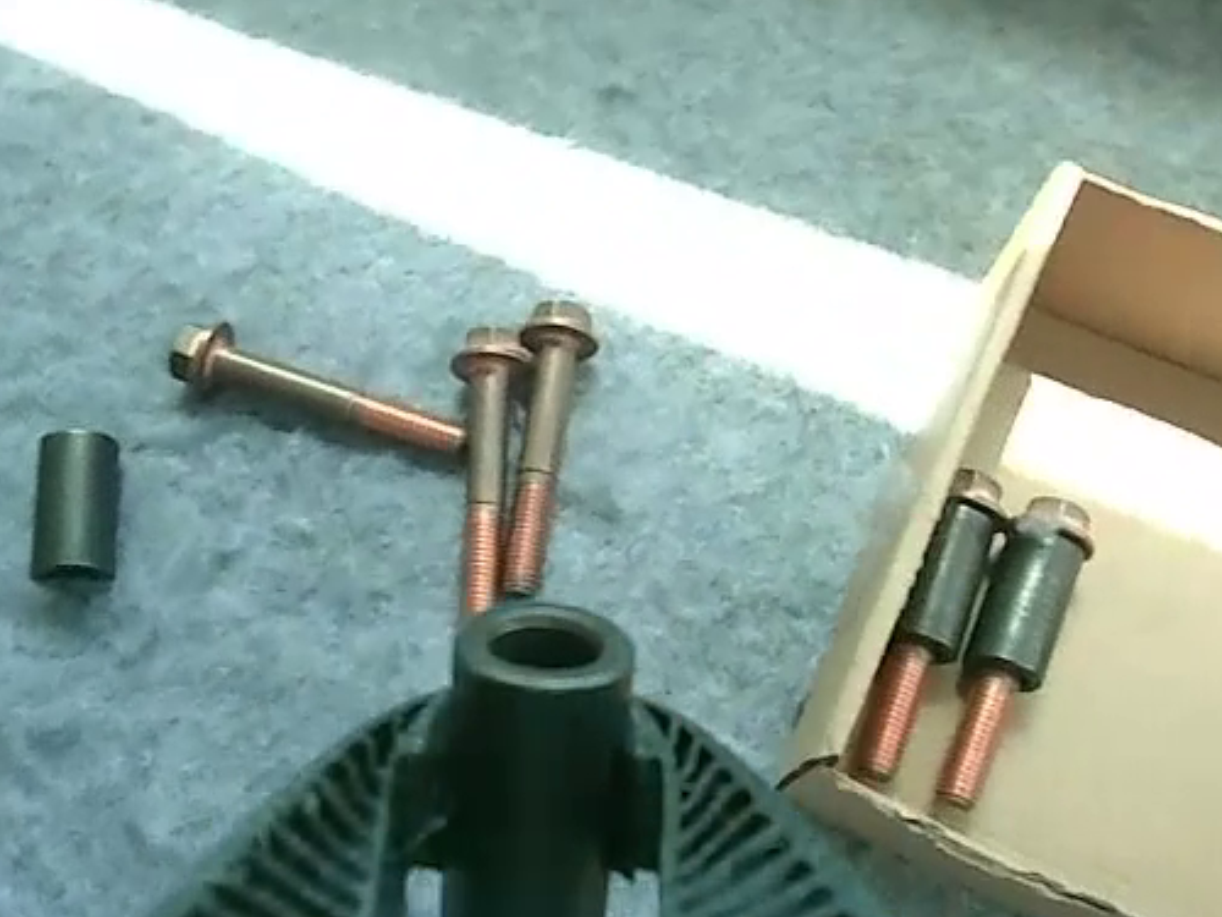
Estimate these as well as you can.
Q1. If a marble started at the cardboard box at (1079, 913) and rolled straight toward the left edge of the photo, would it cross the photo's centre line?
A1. Yes

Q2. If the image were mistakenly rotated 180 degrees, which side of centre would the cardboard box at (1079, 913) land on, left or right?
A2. Left

